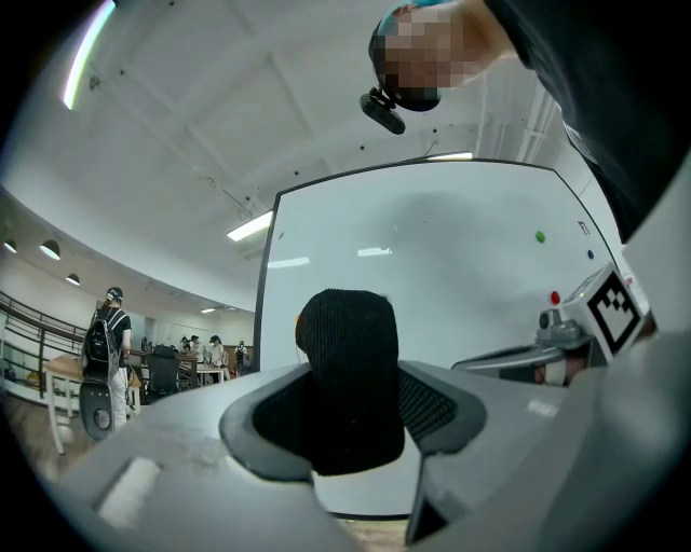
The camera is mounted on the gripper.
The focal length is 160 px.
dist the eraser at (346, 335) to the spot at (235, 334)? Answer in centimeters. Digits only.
455.3
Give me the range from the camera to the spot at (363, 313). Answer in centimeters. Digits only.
10.0
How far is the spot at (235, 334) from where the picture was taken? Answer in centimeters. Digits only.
345.8
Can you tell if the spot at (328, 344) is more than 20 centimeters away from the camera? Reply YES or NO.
NO
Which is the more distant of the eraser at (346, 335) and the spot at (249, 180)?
spot at (249, 180)
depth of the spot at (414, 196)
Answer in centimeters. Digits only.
38.2
